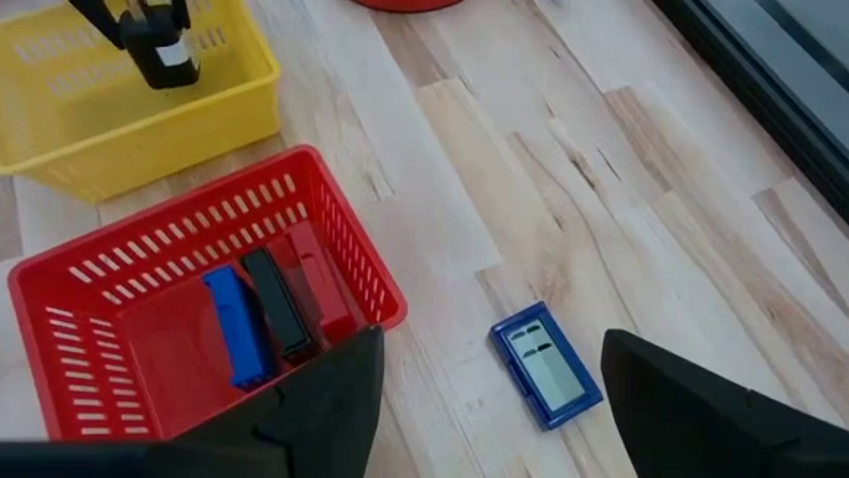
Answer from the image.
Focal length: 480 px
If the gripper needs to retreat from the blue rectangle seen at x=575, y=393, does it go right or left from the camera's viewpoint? Left
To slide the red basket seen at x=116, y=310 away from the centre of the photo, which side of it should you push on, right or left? Right
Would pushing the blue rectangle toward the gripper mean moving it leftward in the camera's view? Yes
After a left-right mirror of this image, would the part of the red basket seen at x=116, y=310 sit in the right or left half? Right
